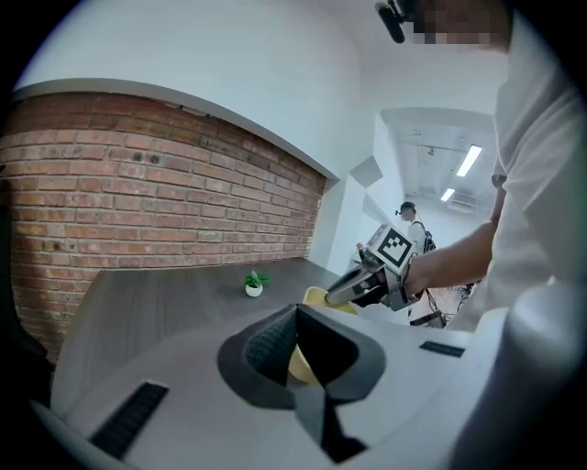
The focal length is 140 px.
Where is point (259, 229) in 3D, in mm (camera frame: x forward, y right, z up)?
(780, -196, 36)

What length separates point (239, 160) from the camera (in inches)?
23.48

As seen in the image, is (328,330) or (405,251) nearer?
(328,330)

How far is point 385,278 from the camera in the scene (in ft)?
0.680

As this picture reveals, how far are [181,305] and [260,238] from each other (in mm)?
531

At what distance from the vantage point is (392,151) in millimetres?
1897

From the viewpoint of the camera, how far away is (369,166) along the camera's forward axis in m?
0.913

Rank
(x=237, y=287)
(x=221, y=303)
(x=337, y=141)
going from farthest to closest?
(x=337, y=141), (x=237, y=287), (x=221, y=303)

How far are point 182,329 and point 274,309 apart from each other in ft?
0.951

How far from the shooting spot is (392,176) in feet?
6.941

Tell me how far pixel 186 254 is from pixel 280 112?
0.786 meters

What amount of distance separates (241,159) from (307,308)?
71.2 cm

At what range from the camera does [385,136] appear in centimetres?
95.3

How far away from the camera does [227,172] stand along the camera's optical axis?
1.888 feet

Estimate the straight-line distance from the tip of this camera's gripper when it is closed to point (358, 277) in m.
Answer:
0.172

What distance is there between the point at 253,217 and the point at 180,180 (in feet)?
1.300

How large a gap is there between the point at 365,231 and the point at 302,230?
4.899 ft

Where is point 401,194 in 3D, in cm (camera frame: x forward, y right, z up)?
(326.2, 308.6, 120.4)

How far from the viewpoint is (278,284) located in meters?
0.627

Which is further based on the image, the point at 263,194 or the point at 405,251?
the point at 263,194

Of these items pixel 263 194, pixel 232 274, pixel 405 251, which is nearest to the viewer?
pixel 405 251

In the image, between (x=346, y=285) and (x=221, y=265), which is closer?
(x=346, y=285)

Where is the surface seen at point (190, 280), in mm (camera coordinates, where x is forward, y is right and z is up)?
(466, -413, -178)

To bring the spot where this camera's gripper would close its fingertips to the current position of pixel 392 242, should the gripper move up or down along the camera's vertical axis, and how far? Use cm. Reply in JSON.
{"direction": "up", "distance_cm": 4.2}

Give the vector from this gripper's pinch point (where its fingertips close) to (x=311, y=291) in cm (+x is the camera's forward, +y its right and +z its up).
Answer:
(15.3, 2.8, -5.7)

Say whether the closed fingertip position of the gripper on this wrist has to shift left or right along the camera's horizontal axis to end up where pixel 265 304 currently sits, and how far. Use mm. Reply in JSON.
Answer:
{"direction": "left", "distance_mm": 108}

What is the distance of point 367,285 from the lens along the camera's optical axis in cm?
22.3
